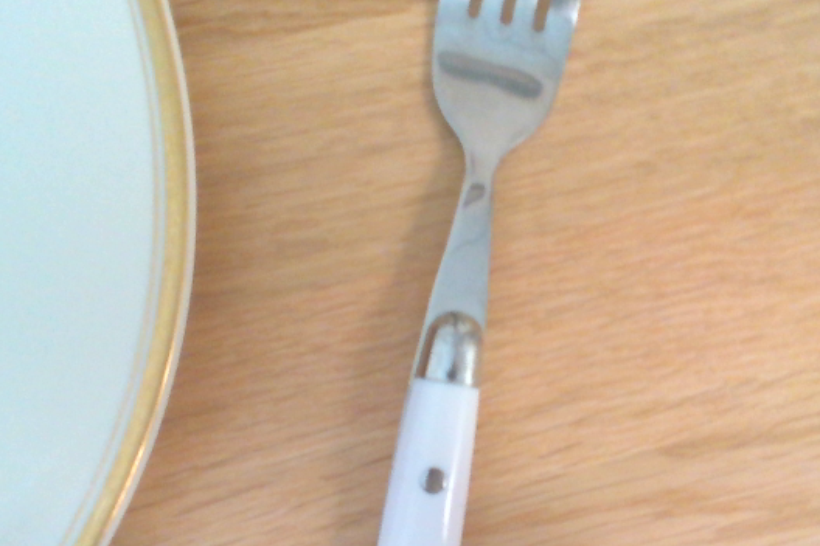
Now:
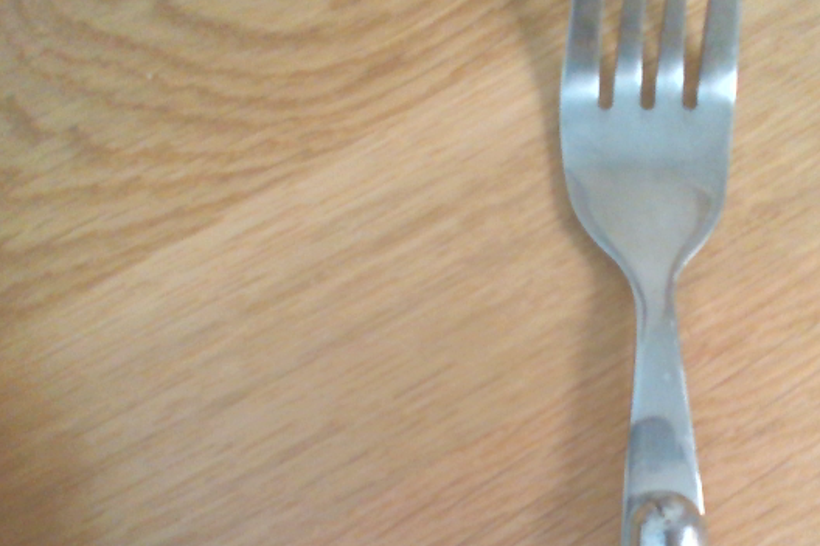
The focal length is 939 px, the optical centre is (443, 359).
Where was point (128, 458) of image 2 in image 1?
[288, 169]
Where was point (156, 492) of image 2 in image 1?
[303, 200]
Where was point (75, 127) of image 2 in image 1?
out of view
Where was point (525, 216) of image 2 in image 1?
[633, 71]
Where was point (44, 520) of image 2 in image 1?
[213, 197]
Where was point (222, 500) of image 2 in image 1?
[351, 221]
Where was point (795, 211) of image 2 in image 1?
out of view
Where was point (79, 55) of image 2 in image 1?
out of view
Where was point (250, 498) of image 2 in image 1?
[373, 225]
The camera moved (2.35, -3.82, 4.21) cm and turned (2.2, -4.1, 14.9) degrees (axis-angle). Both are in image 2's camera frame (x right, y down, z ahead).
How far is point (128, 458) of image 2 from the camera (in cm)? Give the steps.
Match in image 1: (288, 169)
Lens distortion: small
With the camera's turn undone = (288, 169) rotated by (-2.2, 4.1, -14.9) degrees = (318, 244)
Disparity in y = 244 - 458 = -214 px
Pixels from centre = 244 - 359 = -115 px
Depth = (focal length * move down - pixels from centre * move ahead) / disparity = (939 * (-3.82) - (-115) * 4.21) / (-214) = (-3586.98 - (-484.15)) / (-214) = -3102.83 / (-214) = 14.5 cm
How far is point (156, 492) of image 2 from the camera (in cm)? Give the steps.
Match in image 1: (303, 200)
Lens distortion: small
With the camera's turn undone = (303, 200) rotated by (-2.2, 4.1, -14.9) degrees = (340, 270)
Disparity in y = 270 - 492 = -222 px
Pixels from centre = 270 - 359 = -89 px
Depth = (focal length * move down - pixels from centre * move ahead) / disparity = (939 * (-3.82) - (-89) * 4.21) / (-222) = (-3586.98 - (-374.69)) / (-222) = -3212.29 / (-222) = 14.5 cm
